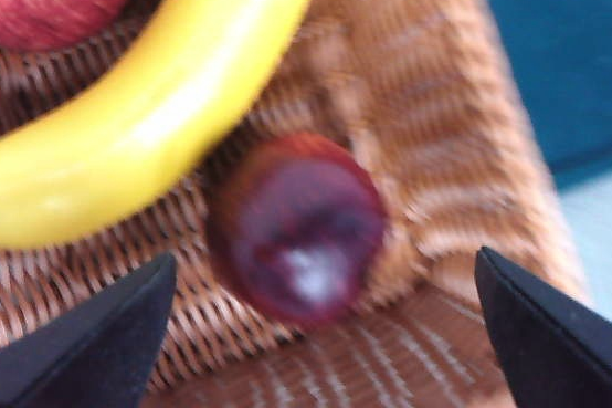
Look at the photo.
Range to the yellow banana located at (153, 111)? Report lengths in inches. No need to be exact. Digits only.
6

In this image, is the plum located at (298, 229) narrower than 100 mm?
Yep

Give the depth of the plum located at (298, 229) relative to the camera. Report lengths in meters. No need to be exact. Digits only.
0.15

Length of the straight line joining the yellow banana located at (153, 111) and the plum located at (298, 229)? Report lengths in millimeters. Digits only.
60

